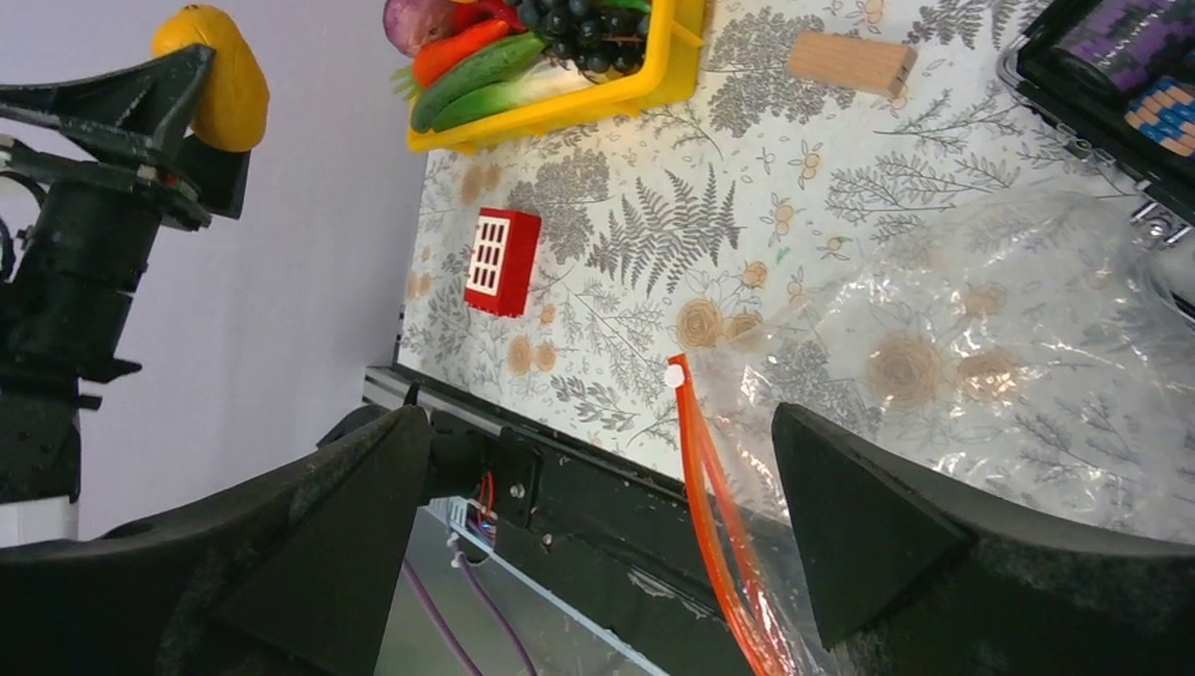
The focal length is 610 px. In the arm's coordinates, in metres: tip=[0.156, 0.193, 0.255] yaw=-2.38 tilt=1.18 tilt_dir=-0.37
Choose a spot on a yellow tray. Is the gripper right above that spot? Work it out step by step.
Yellow tray: at (661, 85)
Spot straight below the gripper: (947, 415)
Offset right in the image: about -0.160 m
Offset up in the image: about 0.237 m
Image right, in the arm's axes = (cos(yaw), sin(yaw)) = (cos(-2.38), sin(-2.38)) = (-0.724, -0.690)
Image up, in the arm's axes = (-sin(yaw), cos(yaw)) = (0.690, -0.724)
Move = offset right * image right + offset up * image up = -0.160 * (-0.724, -0.690) + 0.237 * (0.690, -0.724) = (0.279, -0.061) m
New position = tip + move = (0.156, 0.193) + (0.279, -0.061) = (0.435, 0.132) m
Distance to move = sqrt(0.279^2 + (-0.061)^2) = 0.286 m
Lined up (within 0.02 m)? 0.286 >= 0.02, so no
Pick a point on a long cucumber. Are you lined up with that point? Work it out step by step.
Long cucumber: at (499, 59)
Spot straight below the gripper: (947, 415)
Offset right in the image: about -0.291 m
Offset up in the image: about 0.292 m
Image right, in the arm's axes = (cos(yaw), sin(yaw)) = (cos(-2.38), sin(-2.38)) = (-0.724, -0.690)
Image up, in the arm's axes = (-sin(yaw), cos(yaw)) = (0.690, -0.724)
Move = offset right * image right + offset up * image up = -0.291 * (-0.724, -0.690) + 0.292 * (0.690, -0.724) = (0.412, -0.011) m
New position = tip + move = (0.156, 0.193) + (0.412, -0.011) = (0.568, 0.182) m
Distance to move = sqrt(0.412^2 + (-0.011)^2) = 0.412 m
Lined up (within 0.02 m)? 0.412 >= 0.02, so no
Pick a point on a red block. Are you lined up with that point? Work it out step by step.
Red block: at (503, 240)
Spot straight below the gripper: (947, 415)
Offset right in the image: about -0.360 m
Offset up in the image: about 0.165 m
Image right, in the arm's axes = (cos(yaw), sin(yaw)) = (cos(-2.38), sin(-2.38)) = (-0.724, -0.690)
Image up, in the arm's axes = (-sin(yaw), cos(yaw)) = (0.690, -0.724)
Move = offset right * image right + offset up * image up = -0.360 * (-0.724, -0.690) + 0.165 * (0.690, -0.724) = (0.374, 0.129) m
New position = tip + move = (0.156, 0.193) + (0.374, 0.129) = (0.530, 0.322) m
Distance to move = sqrt(0.374^2 + 0.129^2) = 0.396 m
Lined up (within 0.02 m)? 0.396 >= 0.02, so no
